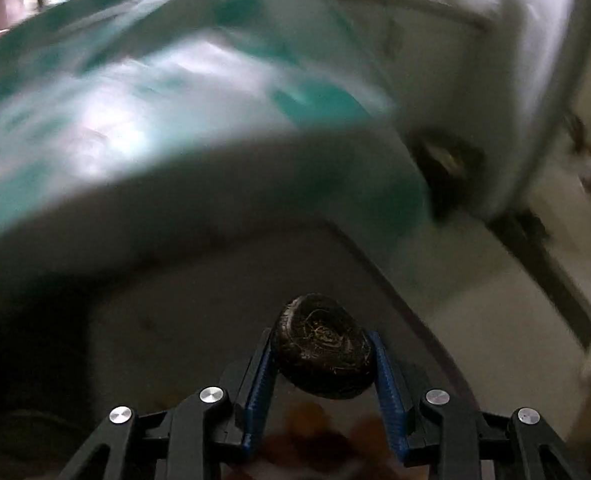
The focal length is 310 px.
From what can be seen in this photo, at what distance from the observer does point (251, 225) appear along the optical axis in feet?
0.914

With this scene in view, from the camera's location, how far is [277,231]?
0.294 m

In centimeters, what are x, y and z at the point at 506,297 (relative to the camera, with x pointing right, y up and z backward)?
(73.9, -19.4, -88.7)

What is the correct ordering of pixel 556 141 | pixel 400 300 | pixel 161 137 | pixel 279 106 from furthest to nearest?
1. pixel 556 141
2. pixel 400 300
3. pixel 279 106
4. pixel 161 137

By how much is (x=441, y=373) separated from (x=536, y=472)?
0.642 ft

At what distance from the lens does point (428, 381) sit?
8.3 centimetres

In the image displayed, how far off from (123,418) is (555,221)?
1.838m

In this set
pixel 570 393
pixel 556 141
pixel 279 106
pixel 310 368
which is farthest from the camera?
pixel 556 141

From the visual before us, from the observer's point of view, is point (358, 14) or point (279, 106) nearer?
point (279, 106)

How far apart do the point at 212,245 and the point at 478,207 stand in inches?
47.09

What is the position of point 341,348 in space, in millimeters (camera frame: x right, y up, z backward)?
(16, -38, -103)

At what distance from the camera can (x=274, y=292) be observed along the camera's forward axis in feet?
1.025

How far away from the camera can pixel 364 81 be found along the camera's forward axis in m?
0.236

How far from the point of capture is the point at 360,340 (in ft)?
0.355

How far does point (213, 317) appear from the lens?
0.964 ft

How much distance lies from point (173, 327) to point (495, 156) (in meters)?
1.182

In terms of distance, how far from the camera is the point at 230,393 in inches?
3.18

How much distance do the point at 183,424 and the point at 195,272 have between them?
0.753 feet

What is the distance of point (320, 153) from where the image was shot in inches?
7.85

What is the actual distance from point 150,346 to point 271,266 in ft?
0.489

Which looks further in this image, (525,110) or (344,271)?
(525,110)

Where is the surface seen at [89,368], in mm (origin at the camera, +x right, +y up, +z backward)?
(-192, -112, -217)

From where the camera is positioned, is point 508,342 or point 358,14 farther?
point 508,342
